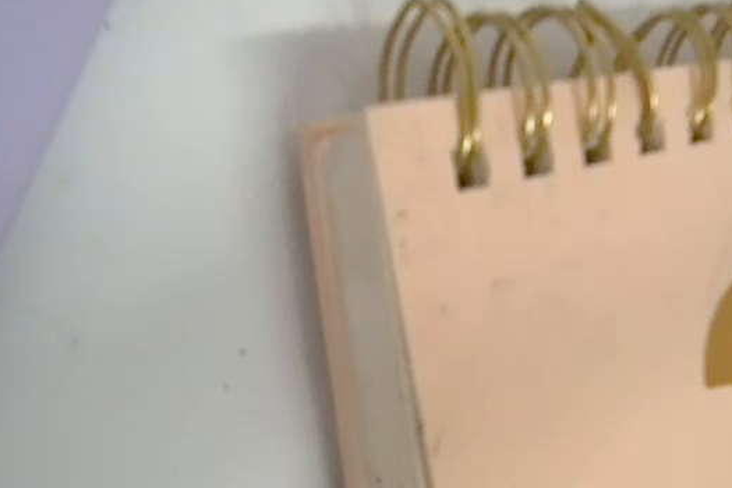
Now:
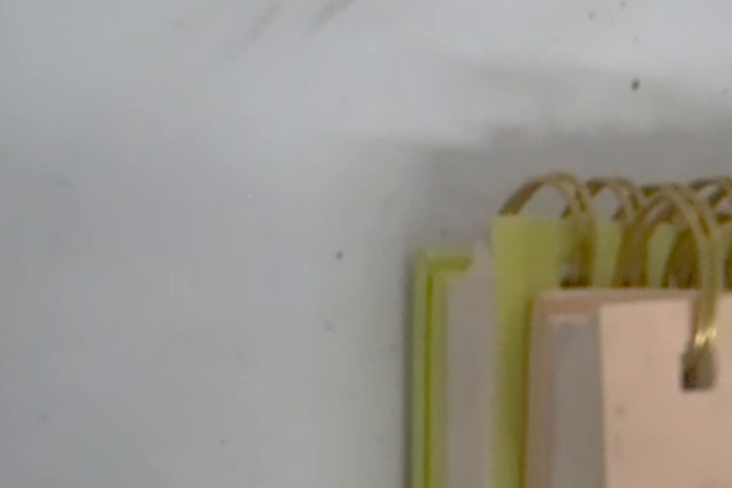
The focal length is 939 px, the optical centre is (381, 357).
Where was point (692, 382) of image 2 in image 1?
moved
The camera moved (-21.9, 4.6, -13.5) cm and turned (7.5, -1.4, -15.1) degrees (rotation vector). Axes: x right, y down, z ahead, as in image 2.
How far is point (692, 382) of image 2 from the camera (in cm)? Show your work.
Same point in image 1: it moved, so can't triangulate
Depth by eye ≈ 8.4 cm
